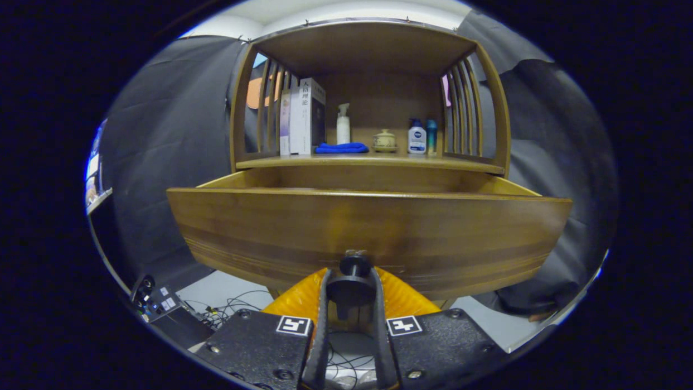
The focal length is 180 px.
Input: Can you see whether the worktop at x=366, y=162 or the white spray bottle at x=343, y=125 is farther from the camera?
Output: The white spray bottle
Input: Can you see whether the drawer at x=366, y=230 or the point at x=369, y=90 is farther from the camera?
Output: The point at x=369, y=90
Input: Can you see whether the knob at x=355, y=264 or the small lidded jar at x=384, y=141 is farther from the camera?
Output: The small lidded jar
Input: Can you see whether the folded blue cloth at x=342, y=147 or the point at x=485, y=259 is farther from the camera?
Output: The folded blue cloth at x=342, y=147
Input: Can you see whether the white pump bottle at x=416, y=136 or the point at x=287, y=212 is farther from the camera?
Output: The white pump bottle at x=416, y=136
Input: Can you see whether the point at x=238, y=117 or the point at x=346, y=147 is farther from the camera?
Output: The point at x=346, y=147
